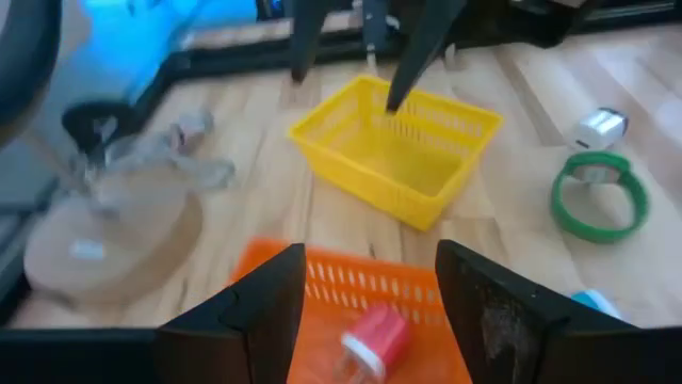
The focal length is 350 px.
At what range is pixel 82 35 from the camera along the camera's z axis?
20.4cm

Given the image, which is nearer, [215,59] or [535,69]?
[535,69]

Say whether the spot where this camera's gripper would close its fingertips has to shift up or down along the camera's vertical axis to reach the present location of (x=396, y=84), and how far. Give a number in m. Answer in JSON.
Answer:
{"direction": "up", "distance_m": 0.059}

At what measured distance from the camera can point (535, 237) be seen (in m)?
0.267

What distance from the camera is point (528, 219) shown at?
28.0 centimetres

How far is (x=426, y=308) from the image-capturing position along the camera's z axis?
0.216 metres

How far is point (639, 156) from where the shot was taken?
306mm

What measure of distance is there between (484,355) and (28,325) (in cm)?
35.9

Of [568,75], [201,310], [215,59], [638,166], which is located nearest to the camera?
[201,310]

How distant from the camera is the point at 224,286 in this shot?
27.9 cm

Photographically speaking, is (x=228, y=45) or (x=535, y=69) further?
(x=228, y=45)

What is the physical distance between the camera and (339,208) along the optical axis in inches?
12.49

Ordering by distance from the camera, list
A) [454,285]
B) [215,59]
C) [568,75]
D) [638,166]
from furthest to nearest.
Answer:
[215,59] > [568,75] > [638,166] > [454,285]

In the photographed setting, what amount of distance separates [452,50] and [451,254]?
0.446 m

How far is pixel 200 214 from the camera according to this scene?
33.0 cm

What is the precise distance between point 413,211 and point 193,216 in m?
0.197

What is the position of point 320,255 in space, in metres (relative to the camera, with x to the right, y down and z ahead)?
(-0.015, 0.038, 0.219)

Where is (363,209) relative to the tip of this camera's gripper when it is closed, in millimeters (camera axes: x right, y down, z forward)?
(8, -6, 202)

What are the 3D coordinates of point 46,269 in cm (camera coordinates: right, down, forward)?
(-23.9, 6.0, 27.4)

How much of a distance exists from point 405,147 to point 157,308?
26.9 centimetres

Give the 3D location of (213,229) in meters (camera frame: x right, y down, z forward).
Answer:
(-0.121, 0.032, 0.321)

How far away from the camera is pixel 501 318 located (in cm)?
7.1

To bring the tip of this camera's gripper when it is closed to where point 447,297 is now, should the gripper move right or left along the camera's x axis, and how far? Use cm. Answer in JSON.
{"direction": "right", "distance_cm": 1.9}

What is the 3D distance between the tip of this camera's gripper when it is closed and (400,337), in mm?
120

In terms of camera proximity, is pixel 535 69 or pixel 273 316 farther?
pixel 535 69

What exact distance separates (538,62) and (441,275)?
1.440 ft

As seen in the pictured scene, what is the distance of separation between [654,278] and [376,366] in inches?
7.93
